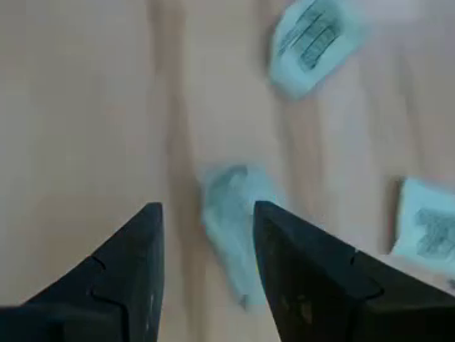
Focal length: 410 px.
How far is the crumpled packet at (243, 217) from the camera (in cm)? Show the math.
True size ≈ 5.2 cm
Edges: (243, 164), (243, 306)
Size in pixels = 306 - 164 = 142 px
Distance from the camera = focal length * true size / size in pixels = 410 * 5.2 / 142 = 15.0 cm
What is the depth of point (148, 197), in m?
0.144
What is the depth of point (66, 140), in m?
0.139
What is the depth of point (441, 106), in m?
0.188
